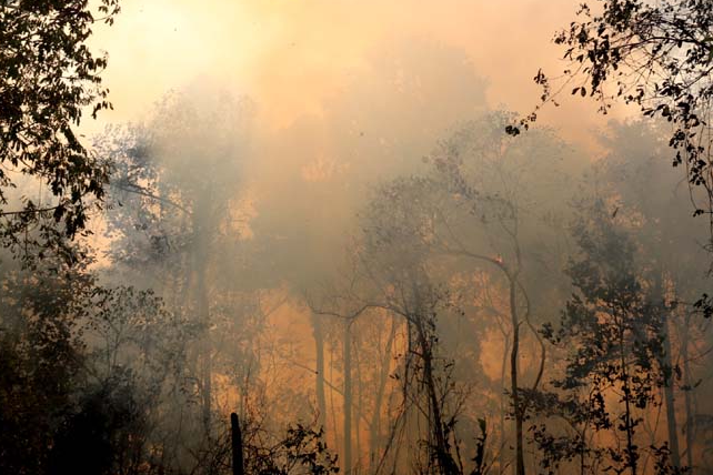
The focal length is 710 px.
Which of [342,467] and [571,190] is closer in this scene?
[571,190]

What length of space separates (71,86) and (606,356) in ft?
41.8

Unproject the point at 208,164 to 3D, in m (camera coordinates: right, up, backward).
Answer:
(-6.09, 3.02, -29.75)

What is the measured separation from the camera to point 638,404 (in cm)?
1399

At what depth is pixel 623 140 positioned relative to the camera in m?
26.7

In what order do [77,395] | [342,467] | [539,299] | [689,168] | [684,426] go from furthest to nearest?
[342,467] > [539,299] > [684,426] > [77,395] > [689,168]

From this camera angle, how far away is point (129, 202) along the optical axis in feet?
92.9

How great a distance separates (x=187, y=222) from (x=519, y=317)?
45.5 ft

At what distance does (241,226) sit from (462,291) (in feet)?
32.4

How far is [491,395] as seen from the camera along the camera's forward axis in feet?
100.0

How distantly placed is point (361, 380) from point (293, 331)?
4116 mm

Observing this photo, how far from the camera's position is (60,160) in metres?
7.97

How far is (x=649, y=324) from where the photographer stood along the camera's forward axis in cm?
1790

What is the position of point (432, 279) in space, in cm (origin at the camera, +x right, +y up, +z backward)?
(296, -161, -2722)

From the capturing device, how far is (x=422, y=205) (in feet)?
79.6

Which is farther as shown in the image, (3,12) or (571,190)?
(571,190)

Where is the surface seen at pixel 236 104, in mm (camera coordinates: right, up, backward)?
(-5344, 5936, -31930)

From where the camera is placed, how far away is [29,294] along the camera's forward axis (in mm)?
17363

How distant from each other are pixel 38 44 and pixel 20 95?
0.56 metres

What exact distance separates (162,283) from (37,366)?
43.5 feet

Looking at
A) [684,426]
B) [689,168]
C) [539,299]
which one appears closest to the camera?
[689,168]

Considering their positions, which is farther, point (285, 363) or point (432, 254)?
point (285, 363)

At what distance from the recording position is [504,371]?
29.8 m
